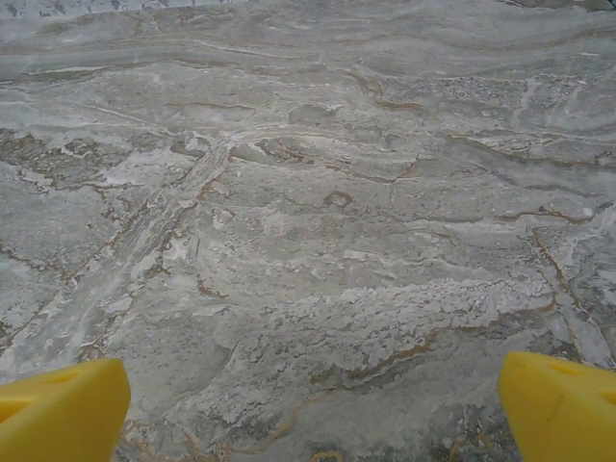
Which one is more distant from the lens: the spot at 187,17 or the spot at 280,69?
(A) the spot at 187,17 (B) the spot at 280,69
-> (A)
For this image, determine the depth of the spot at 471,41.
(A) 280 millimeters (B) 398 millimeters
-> (A)
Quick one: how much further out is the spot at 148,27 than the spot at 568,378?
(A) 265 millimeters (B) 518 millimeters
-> (A)
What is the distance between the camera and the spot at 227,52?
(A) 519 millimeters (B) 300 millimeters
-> (B)
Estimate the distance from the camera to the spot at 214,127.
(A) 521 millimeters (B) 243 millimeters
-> (B)
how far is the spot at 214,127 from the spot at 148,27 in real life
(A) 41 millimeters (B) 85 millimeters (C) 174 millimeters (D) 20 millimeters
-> (C)
